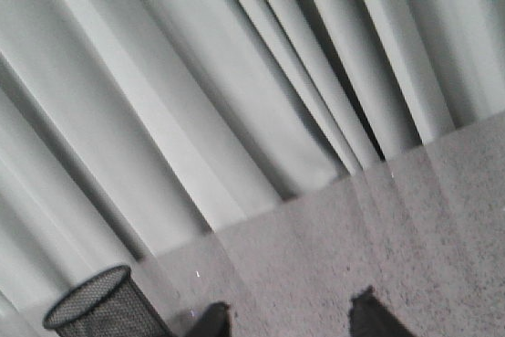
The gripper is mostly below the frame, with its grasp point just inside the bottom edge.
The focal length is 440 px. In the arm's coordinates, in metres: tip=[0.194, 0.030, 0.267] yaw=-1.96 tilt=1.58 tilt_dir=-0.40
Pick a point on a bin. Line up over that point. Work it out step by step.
Bin: pixel (104, 322)
Where the gripper would land: below the image
Offset right in the image ~ -0.231 m
Offset up in the image ~ 0.258 m
Image right, in the arm's axes = (cos(yaw), sin(yaw)) = (cos(-1.96), sin(-1.96)) = (-0.379, -0.925)
Image up, in the arm's axes = (-sin(yaw), cos(yaw)) = (0.925, -0.379)
Move = offset right * image right + offset up * image up = -0.231 * (-0.379, -0.925) + 0.258 * (0.925, -0.379) = (0.326, 0.116) m
Target = tip + move = (0.194, 0.030) + (0.326, 0.116) = (0.520, 0.146) m
Distance to move = sqrt(0.326**2 + 0.116**2) = 0.346 m
Lined up before moving (within 0.02 m)? 0.346 >= 0.02, so no
